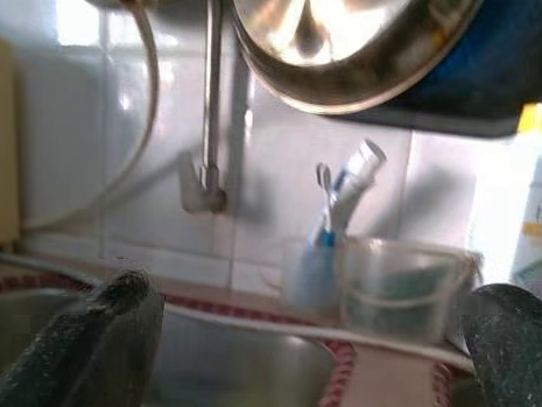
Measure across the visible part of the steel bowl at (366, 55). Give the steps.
Actual size ≈ 20.3 cm
Edge pixels: (245, 55), (444, 55)
Apparent size = 444 - 245 = 199 px
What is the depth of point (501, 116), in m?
0.436
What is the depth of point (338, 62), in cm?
42.8
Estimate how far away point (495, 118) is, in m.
0.440
